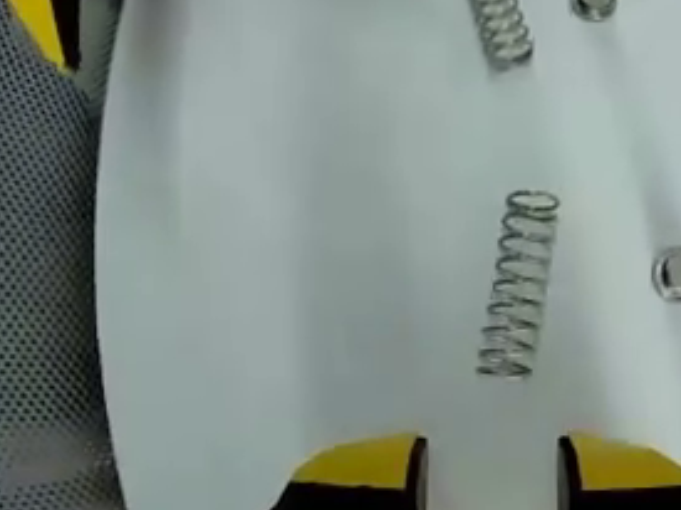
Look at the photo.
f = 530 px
Is the separation between the spring located at <521, 280> and the camera under 6 cm?
Answer:
no
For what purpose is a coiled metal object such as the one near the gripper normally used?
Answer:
Storing energy or absorbing shock
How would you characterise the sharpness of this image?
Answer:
The image is somewhat soft and blurry, with limited fine detail.
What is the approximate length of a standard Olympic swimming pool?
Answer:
A standard Olympic swimming pool is 50 metres long.
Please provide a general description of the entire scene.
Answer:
A pale, smooth surface with a curved left edge holds coiled metal springs and, towards the right, shiny rounded metal objects that are partly cut off by the frame. Yellow and black gripper fingers are visible at the bottom, and a grey, mesh-like patterned material lies along the left side.
